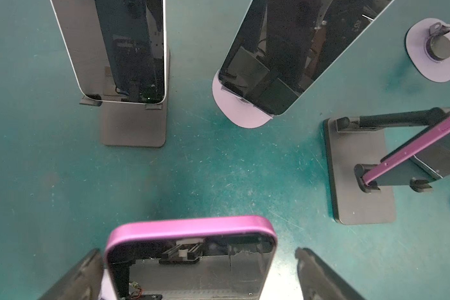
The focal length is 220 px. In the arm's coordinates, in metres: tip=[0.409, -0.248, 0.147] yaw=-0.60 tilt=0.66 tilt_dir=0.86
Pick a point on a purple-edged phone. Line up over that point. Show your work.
Purple-edged phone: pixel (191, 275)
Going straight down, the gripper lands at: (197, 264)
Error right in the image ≈ -0.002 m
Error up in the image ≈ -0.005 m
Image right, in the arm's axes = (cos(yaw), sin(yaw)) = (cos(-0.60), sin(-0.60)) = (0.825, -0.565)
Image up, in the arm's axes = (-sin(yaw), cos(yaw)) = (0.565, 0.825)
Move = error right * image right + error up * image up = -0.002 * (0.825, -0.565) + (-0.005) * (0.565, 0.825) = (-0.004, -0.003) m
Goal = tip + move = (0.409, -0.248) + (-0.004, -0.003) = (0.405, -0.251) m
Length of the move = sqrt((-0.004)^2 + (-0.003)^2) = 0.005 m
Lined up to begin with (within 0.02 m)? 0.005 < 0.02, so yes
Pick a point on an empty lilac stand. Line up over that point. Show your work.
Empty lilac stand: pixel (435, 48)
Going straight down, the gripper lands at: (197, 264)
Error right in the image ≈ 0.328 m
Error up in the image ≈ 0.194 m
Image right, in the arm's axes = (cos(yaw), sin(yaw)) = (cos(-0.60), sin(-0.60)) = (0.825, -0.565)
Image up, in the arm's axes = (-sin(yaw), cos(yaw)) = (0.565, 0.825)
Move = error right * image right + error up * image up = 0.328 * (0.825, -0.565) + 0.194 * (0.565, 0.825) = (0.380, -0.025) m
Goal = tip + move = (0.409, -0.248) + (0.380, -0.025) = (0.789, -0.273) m
Length of the move = sqrt(0.380^2 + (-0.025)^2) = 0.381 m
Lined up to begin with (within 0.02 m)? 0.381 >= 0.02, so no
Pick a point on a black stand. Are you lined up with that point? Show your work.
Black stand: pixel (360, 202)
Going straight down, the gripper lands at: (197, 264)
Error right in the image ≈ 0.197 m
Error up in the image ≈ 0.011 m
Image right, in the arm's axes = (cos(yaw), sin(yaw)) = (cos(-0.60), sin(-0.60)) = (0.825, -0.565)
Image up, in the arm's axes = (-sin(yaw), cos(yaw)) = (0.565, 0.825)
Move = error right * image right + error up * image up = 0.197 * (0.825, -0.565) + 0.011 * (0.565, 0.825) = (0.169, -0.102) m
Goal = tip + move = (0.409, -0.248) + (0.169, -0.102) = (0.578, -0.350) m
Length of the move = sqrt(0.169^2 + (-0.102)^2) = 0.197 m
Lined up (within 0.02 m)? 0.197 >= 0.02, so no
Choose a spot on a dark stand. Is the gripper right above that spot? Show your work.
Dark stand: pixel (134, 125)
Going straight down, the gripper lands at: (197, 264)
Error right in the image ≈ -0.056 m
Error up in the image ≈ 0.091 m
Image right, in the arm's axes = (cos(yaw), sin(yaw)) = (cos(-0.60), sin(-0.60)) = (0.825, -0.565)
Image up, in the arm's axes = (-sin(yaw), cos(yaw)) = (0.565, 0.825)
Move = error right * image right + error up * image up = -0.056 * (0.825, -0.565) + 0.091 * (0.565, 0.825) = (0.005, 0.107) m
Goal = tip + move = (0.409, -0.248) + (0.005, 0.107) = (0.414, -0.141) m
Length of the move = sqrt(0.005^2 + 0.107^2) = 0.107 m
Lined up (within 0.02 m)? 0.107 >= 0.02, so no
